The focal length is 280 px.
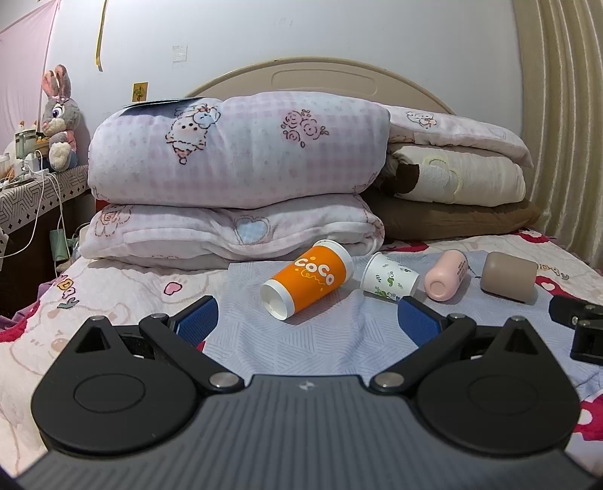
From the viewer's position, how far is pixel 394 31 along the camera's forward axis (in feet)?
3.113

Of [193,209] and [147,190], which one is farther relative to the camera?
[193,209]

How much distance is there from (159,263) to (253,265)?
0.195 metres

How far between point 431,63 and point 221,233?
3.809 ft

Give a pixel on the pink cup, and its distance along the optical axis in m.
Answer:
(446,275), 0.405 m

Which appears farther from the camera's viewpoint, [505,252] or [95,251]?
[505,252]

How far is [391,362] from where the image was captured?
304mm

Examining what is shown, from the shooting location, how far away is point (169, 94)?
0.971 metres

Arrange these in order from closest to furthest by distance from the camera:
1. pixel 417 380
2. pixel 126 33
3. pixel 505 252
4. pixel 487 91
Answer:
pixel 417 380, pixel 505 252, pixel 126 33, pixel 487 91

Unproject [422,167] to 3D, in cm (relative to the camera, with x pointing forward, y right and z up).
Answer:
(63.4, 28.6, 15.9)

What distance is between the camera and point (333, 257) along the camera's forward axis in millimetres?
426

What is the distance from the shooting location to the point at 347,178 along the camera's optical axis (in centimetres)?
53.8

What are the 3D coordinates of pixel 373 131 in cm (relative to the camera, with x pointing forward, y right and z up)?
(51.5, 13.3, 19.7)

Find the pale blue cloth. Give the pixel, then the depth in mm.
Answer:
(320, 339), 351 mm

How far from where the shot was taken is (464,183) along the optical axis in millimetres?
661

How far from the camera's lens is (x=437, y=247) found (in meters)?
0.665

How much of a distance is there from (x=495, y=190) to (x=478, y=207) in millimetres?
73

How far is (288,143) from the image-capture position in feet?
1.573

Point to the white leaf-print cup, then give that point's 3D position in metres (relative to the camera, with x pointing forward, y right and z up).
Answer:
(390, 279), at (0.412, 0.130, -0.072)

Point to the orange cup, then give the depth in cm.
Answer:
[308,279], 39.1 cm

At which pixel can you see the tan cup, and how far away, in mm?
(509, 277), 391 mm

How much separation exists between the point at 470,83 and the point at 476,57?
0.166 m

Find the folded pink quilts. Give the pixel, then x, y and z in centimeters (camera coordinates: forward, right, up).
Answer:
(234,188), at (49.8, -12.9, 8.0)
